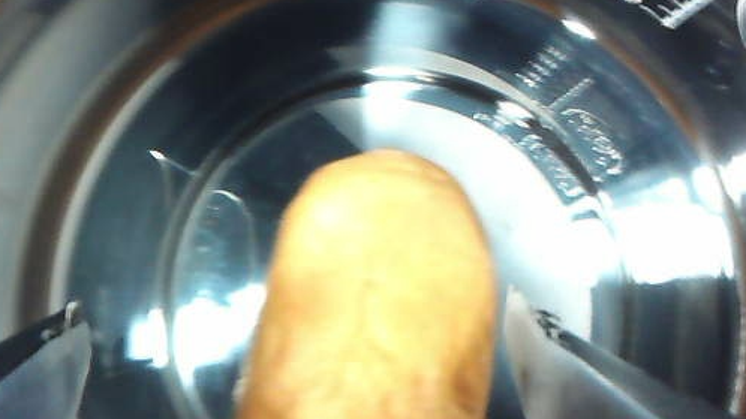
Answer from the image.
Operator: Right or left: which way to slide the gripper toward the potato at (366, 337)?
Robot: Right.
